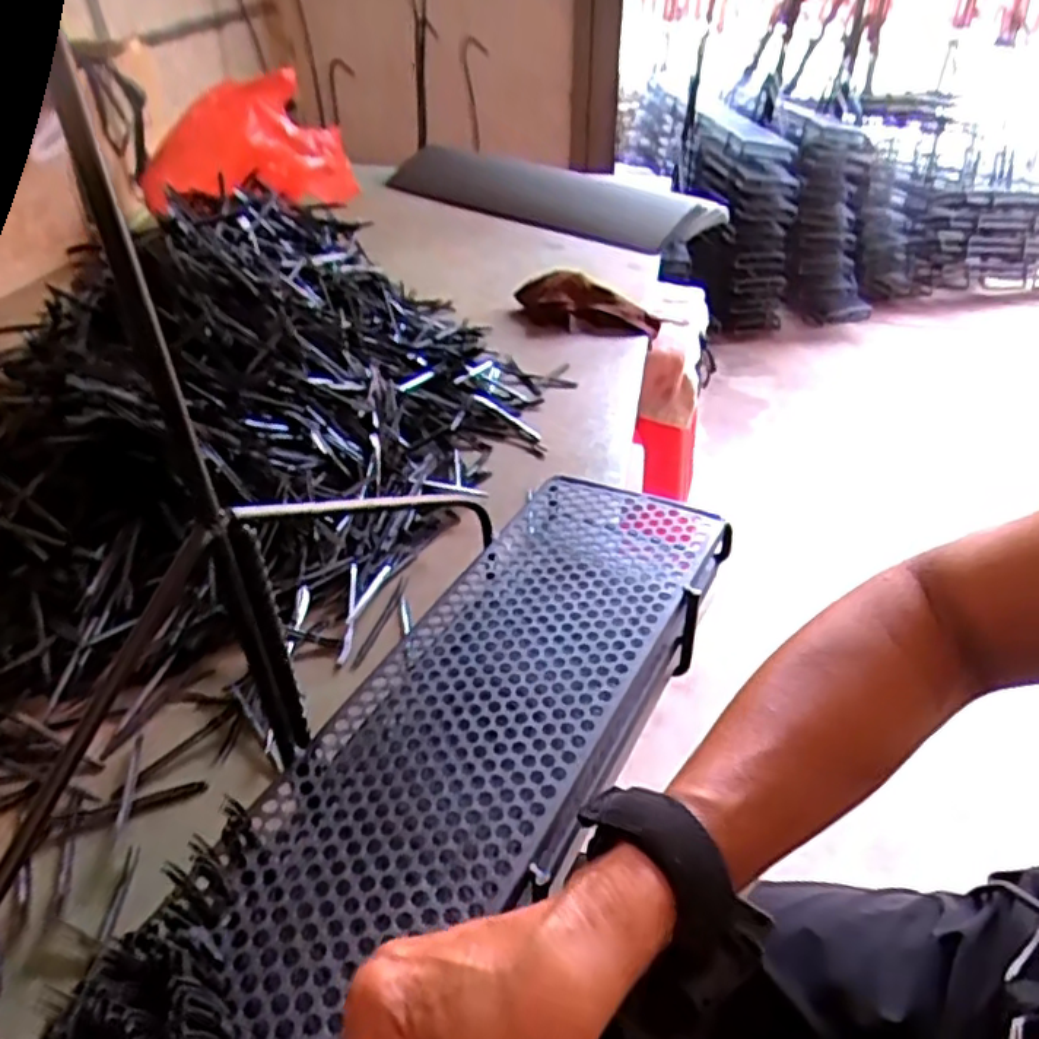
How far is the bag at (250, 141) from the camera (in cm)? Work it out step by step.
Edge pixels: (140, 178), (352, 168)
Actual size ~ 33.5 cm
Size in pixels = sqrt((352 - 140)**2 + (178 - 168)**2) = 212 px
Focal length ~ 820 px
Depth = focal length * actual size / size in pixels = 820 * 33.5 / 212 = 129.6 cm
